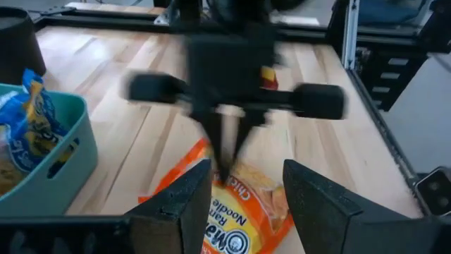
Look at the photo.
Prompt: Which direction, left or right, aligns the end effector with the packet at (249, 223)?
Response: right

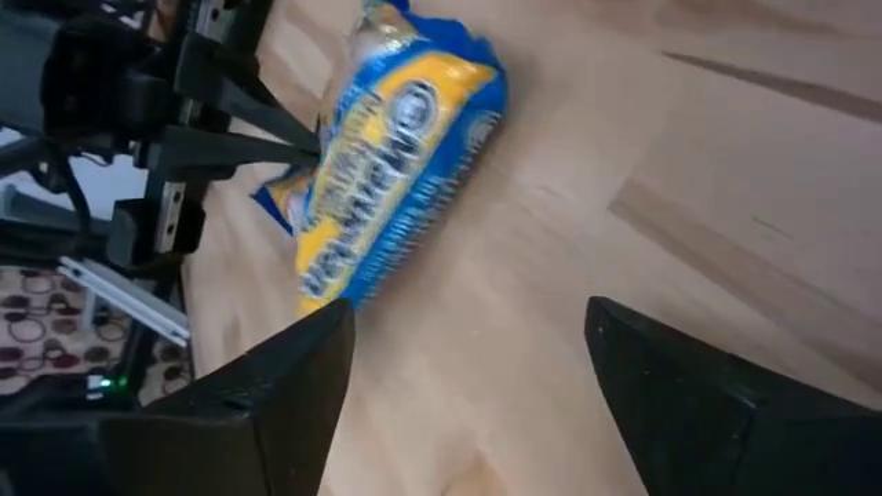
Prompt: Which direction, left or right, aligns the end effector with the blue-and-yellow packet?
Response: left

